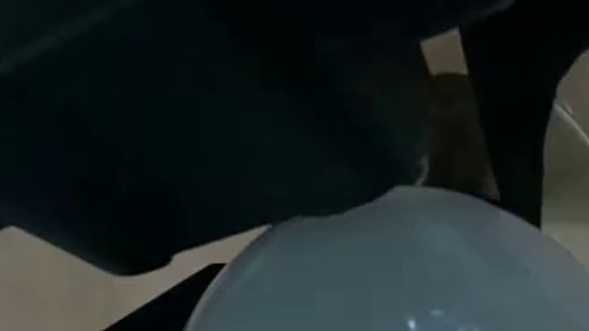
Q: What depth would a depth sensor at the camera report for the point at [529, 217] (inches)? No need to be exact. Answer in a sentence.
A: Along the camera's viewing axis, the point at [529, 217] is 6 in out.
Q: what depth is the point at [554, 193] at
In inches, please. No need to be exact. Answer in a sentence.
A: The camera is separated from the point at [554, 193] by 7 in.
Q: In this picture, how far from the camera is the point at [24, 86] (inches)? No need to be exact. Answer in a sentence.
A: Measured from the camera, the point at [24, 86] is 2 in away.
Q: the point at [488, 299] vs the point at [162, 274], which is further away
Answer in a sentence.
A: Of the point at [488, 299] and the point at [162, 274], the more distant from the viewpoint is the point at [162, 274].
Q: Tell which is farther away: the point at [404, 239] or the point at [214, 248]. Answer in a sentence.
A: Between the point at [214, 248] and the point at [404, 239], the one that lies farther from the camera is the point at [214, 248].
